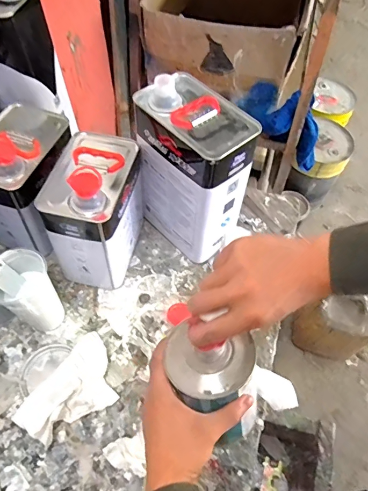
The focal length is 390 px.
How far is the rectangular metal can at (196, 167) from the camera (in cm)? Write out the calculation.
Edges: (183, 71), (201, 263)
Physical span: about 31.7 cm
Span in pixels = sqrt((201 - 183)^2 + (263 - 71)^2) = 193 px
Depth = focal length * physical span / span in pixels = 390 * 31.7 / 193 = 64.1 cm
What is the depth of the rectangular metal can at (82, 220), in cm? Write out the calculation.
Edges: (88, 132), (88, 285)
Physical span: about 24.5 cm
Span in pixels = 285 - 132 = 153 px
Depth = focal length * physical span / span in pixels = 390 * 24.5 / 153 = 62.5 cm
